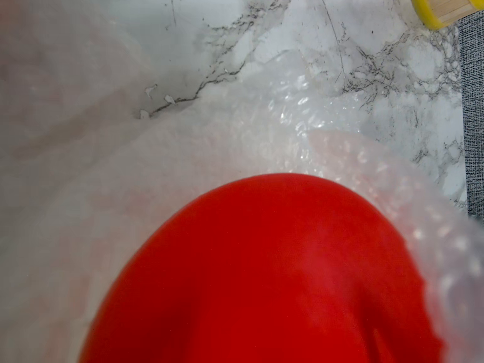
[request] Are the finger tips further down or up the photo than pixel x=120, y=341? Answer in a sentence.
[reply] The finger tips are further up in the photo.
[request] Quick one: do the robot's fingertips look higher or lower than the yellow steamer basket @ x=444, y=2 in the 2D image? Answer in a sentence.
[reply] In the 2D image, the robot's fingertips appear lower than the yellow steamer basket @ x=444, y=2.
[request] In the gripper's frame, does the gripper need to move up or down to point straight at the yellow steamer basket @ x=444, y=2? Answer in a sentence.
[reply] Move the gripper up.
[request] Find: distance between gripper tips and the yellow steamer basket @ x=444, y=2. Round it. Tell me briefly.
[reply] 38 centimetres in a straight line.
